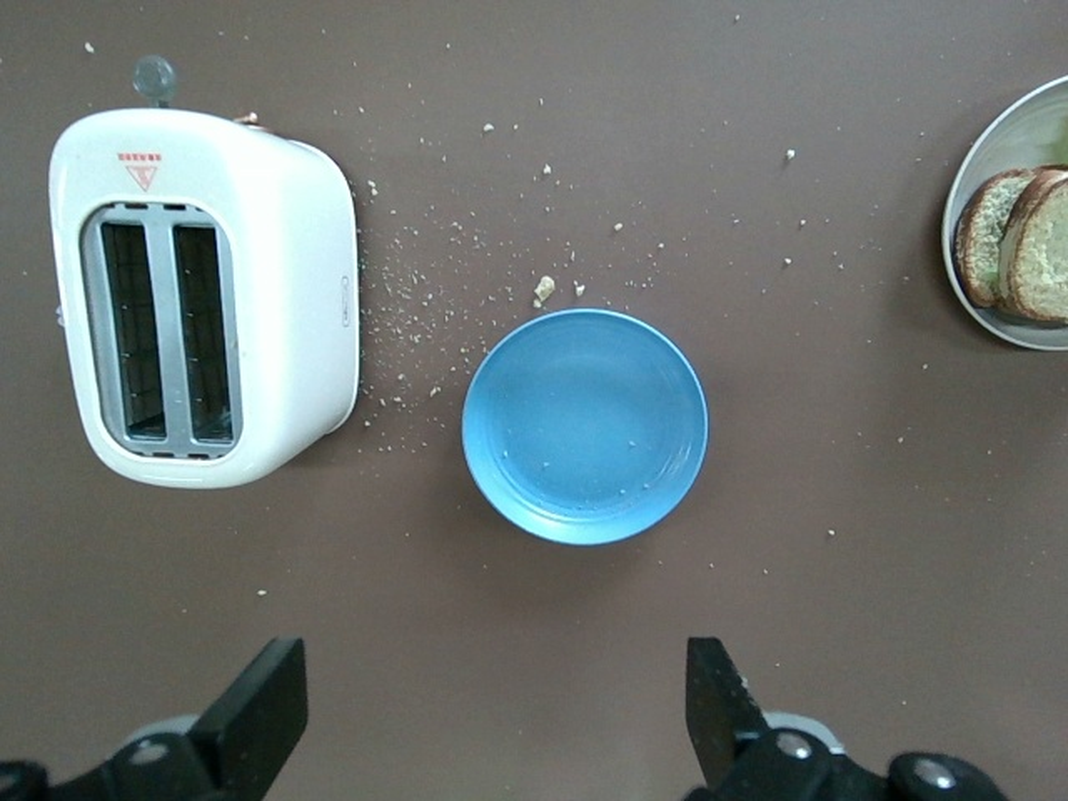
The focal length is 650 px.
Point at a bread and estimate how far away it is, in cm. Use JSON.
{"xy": [1032, 276], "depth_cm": 45.1}
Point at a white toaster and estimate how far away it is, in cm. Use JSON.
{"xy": [206, 229], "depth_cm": 36.7}
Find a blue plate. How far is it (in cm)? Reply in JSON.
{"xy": [584, 409], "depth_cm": 53.8}
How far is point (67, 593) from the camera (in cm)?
60.0
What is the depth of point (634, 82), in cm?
48.1
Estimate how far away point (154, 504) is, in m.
0.576
